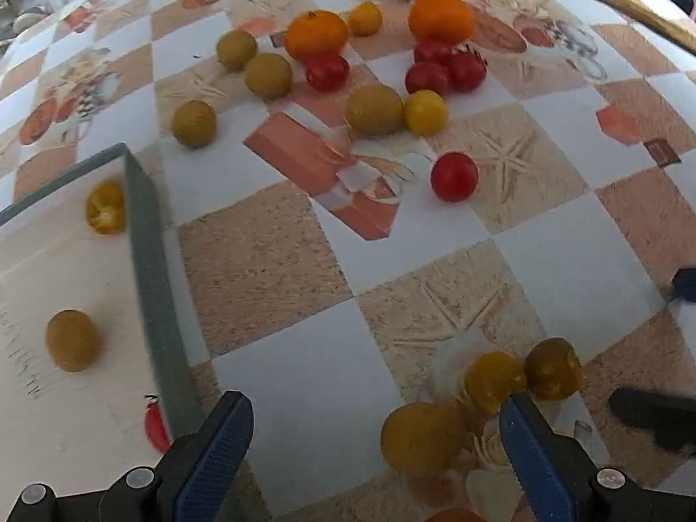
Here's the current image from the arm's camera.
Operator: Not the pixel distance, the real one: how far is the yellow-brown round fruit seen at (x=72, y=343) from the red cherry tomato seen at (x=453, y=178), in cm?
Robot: As the crow flies, the yellow-brown round fruit seen at (x=72, y=343) to the red cherry tomato seen at (x=453, y=178) is 17.1 centimeters.
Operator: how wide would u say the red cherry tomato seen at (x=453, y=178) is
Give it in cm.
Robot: The red cherry tomato seen at (x=453, y=178) has a width of 2.0 centimeters.
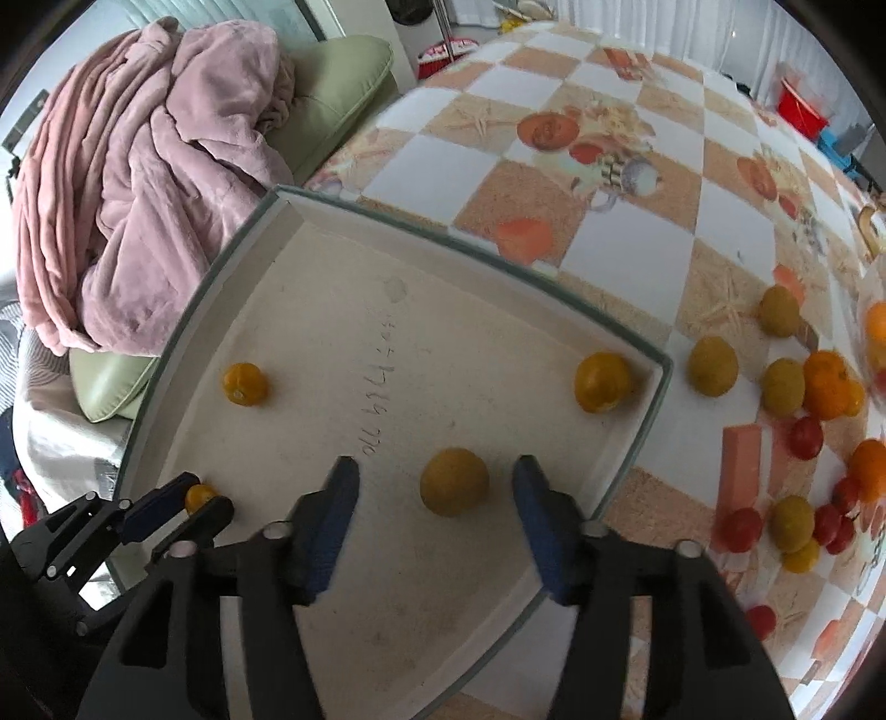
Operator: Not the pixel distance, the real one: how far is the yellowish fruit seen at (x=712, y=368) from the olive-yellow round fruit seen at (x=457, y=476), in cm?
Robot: As the crow flies, the yellowish fruit seen at (x=712, y=368) to the olive-yellow round fruit seen at (x=457, y=476) is 11.3 centimeters.
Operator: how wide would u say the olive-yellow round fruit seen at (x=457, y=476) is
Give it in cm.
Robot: The olive-yellow round fruit seen at (x=457, y=476) has a width of 2.5 centimeters.
